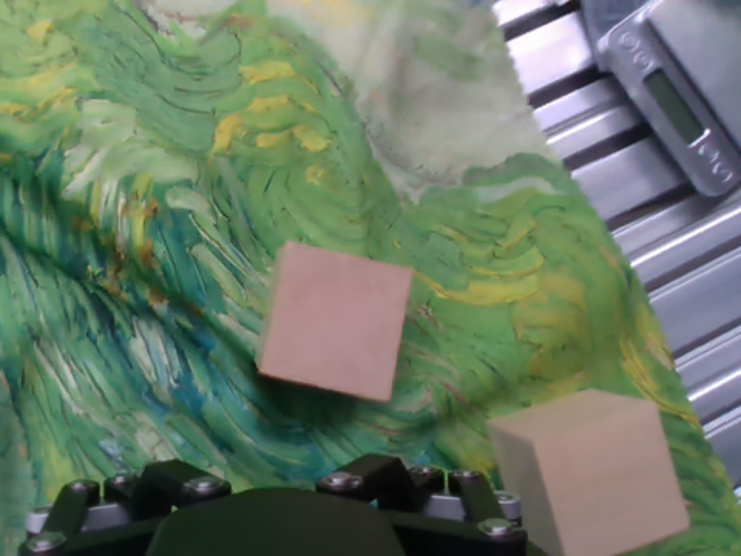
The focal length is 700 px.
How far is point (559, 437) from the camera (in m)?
0.310
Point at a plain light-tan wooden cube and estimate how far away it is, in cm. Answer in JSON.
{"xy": [331, 339], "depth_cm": 30.0}
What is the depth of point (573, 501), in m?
0.309
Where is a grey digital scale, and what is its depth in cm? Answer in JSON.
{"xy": [646, 71], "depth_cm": 36.8}
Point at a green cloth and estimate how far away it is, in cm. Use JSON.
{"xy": [67, 156], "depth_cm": 34.9}
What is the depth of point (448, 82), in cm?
36.7
